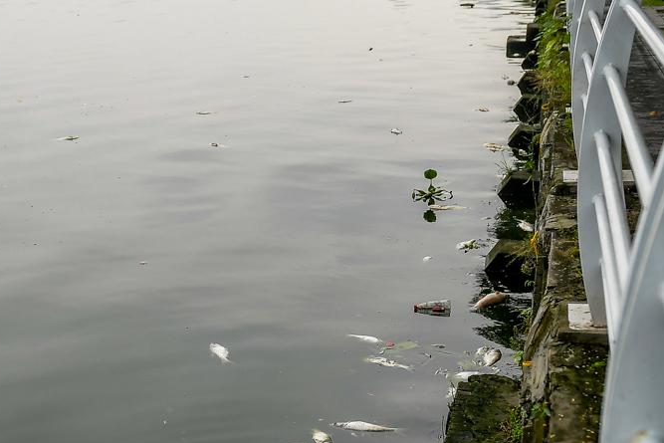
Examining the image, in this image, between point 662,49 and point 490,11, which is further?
point 490,11

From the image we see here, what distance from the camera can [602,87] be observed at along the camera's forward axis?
11.2ft

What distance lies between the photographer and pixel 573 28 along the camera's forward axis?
22.8 feet

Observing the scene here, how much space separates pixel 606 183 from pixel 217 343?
4.25 metres

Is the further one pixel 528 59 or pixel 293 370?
pixel 528 59

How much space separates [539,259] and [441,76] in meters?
12.0

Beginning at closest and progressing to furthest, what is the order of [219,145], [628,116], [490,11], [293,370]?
[628,116] < [293,370] < [219,145] < [490,11]

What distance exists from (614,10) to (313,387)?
356cm

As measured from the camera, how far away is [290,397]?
19.7ft

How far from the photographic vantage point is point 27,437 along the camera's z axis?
5.77 meters

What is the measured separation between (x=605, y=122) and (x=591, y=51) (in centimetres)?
125

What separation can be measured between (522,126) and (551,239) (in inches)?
254

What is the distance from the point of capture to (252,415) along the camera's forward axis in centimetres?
583

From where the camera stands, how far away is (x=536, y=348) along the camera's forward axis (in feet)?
13.1

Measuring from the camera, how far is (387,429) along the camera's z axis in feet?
18.2

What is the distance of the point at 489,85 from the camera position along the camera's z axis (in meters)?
16.2

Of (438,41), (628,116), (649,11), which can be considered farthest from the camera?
(438,41)

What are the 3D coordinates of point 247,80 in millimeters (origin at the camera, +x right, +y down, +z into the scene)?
(-1472, -2472, 17554)

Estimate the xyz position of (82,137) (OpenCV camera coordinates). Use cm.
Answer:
(-324, -109, 1324)

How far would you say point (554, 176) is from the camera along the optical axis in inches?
232

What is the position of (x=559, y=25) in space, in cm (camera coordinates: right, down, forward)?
(286, -246, 1238)

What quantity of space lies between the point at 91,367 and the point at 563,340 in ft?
12.7

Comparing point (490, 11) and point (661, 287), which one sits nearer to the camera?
point (661, 287)
